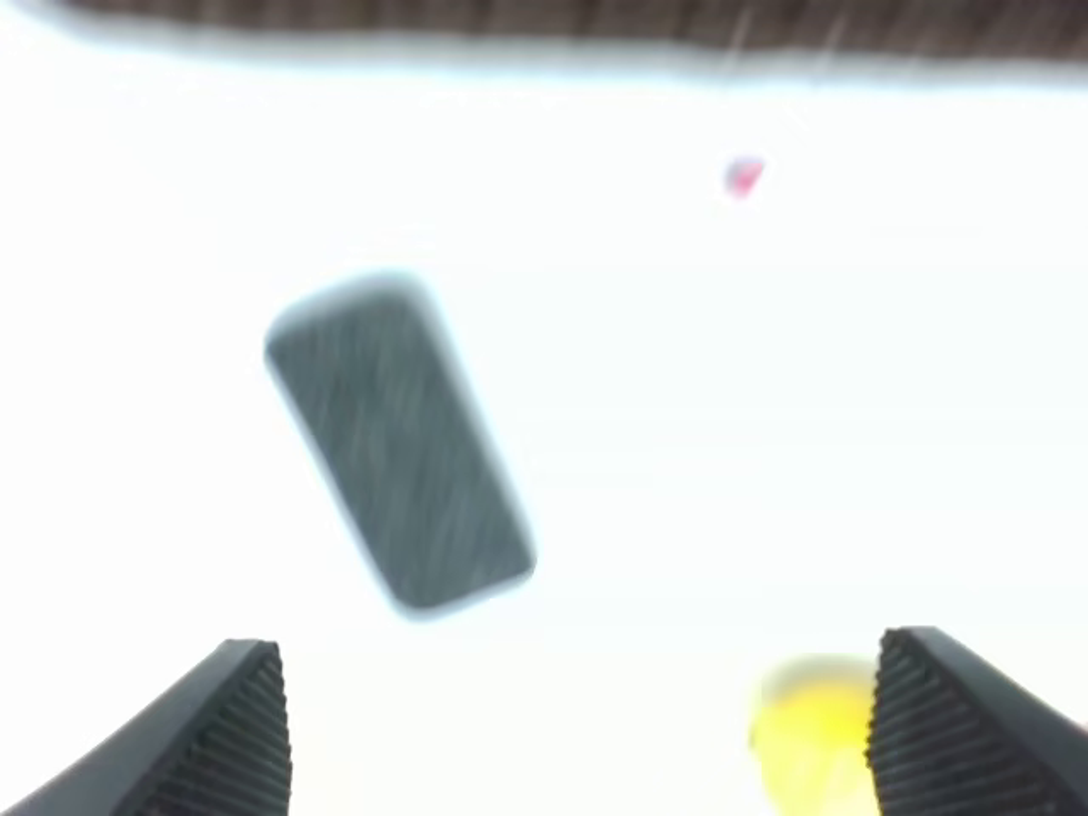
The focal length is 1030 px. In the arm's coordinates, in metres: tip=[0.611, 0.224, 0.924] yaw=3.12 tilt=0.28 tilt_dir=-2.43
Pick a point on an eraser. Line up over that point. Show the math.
Eraser: at (400, 442)
Where the gripper would land: (430, 379)
Gap right in the image ~ -0.010 m
Gap up in the image ~ -0.019 m
Image right, in the arm's axes = (cos(yaw), sin(yaw)) = (cos(3.12), sin(3.12)) = (-1.000, 0.022)
Image up, in the arm's axes = (-sin(yaw), cos(yaw)) = (-0.022, -1.000)
Move = gap right * image right + gap up * image up = -0.010 * (-1.000, 0.022) + (-0.019) * (-0.022, -1.000) = (0.010, 0.019) m
New position = tip + move = (0.611, 0.224) + (0.010, 0.019) = (0.621, 0.243) m
Length of the move = sqrt(0.010**2 + 0.019**2) = 0.021 m
Already lined up (within 0.02 m)? 0.021 >= 0.02, so no
